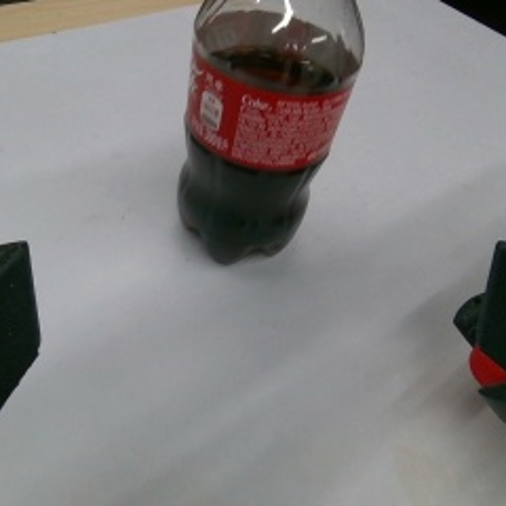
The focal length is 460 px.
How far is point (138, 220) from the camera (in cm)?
23.3
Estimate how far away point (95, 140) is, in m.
0.27
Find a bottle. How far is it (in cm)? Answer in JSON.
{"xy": [279, 47], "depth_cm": 14.8}
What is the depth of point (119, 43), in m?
0.34
